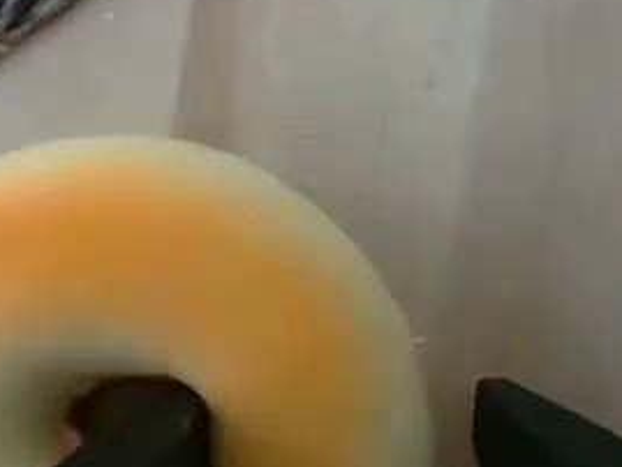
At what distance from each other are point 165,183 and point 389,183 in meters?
0.036

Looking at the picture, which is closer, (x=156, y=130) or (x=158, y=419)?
(x=158, y=419)

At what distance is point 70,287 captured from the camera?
0.091 metres

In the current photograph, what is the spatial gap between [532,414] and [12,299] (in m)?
0.066

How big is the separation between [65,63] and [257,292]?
0.053 m

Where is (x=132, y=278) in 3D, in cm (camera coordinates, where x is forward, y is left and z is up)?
(9.1, 2.2, -0.6)

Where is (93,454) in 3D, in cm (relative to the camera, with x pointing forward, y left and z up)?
(7.5, 2.2, -2.3)

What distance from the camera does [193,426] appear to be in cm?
8.6

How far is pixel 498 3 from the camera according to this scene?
113mm

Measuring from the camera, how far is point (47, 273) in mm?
91

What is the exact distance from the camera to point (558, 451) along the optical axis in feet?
0.269

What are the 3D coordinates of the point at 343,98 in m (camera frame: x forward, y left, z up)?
(0.114, -0.005, 0.020)

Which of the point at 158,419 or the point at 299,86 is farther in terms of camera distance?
the point at 299,86

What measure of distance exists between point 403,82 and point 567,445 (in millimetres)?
57

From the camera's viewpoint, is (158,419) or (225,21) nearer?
(158,419)

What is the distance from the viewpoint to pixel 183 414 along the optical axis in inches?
3.41

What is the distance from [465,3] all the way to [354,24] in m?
0.017

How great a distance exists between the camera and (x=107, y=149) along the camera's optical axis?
9.6cm

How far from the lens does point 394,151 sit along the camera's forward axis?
0.371 ft

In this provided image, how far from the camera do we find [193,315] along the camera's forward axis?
91mm
